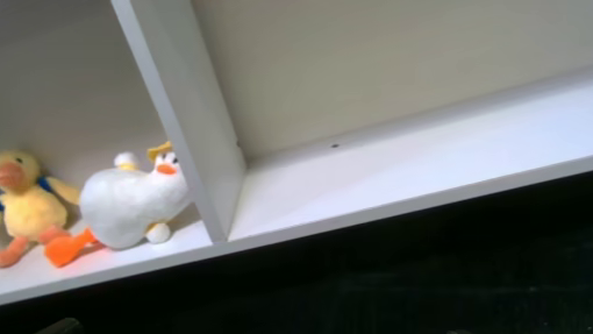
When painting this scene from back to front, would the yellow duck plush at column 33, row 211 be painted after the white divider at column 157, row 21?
No
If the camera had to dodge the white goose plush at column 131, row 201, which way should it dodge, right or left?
Right
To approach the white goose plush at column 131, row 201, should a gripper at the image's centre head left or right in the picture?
Left
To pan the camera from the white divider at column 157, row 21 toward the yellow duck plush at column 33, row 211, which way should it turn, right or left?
Left
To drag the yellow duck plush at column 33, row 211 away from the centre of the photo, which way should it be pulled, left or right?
Left
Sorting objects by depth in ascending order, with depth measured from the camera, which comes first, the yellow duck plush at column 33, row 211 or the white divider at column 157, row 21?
The white divider
